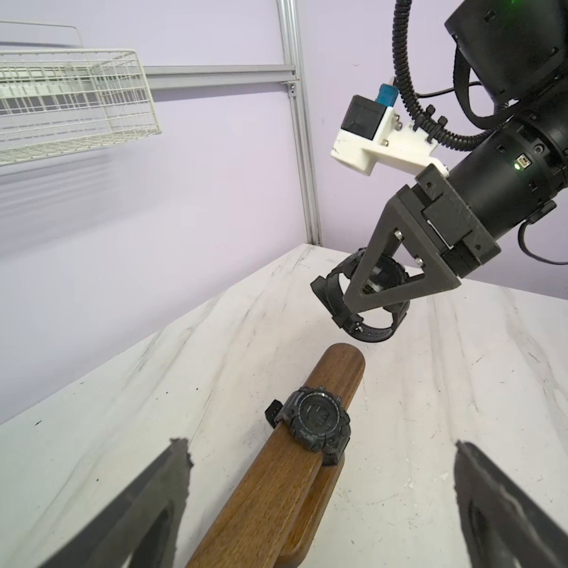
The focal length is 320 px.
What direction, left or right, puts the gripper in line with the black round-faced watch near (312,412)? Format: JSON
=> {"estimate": "left"}
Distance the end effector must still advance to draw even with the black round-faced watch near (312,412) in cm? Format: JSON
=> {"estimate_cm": 14.5}
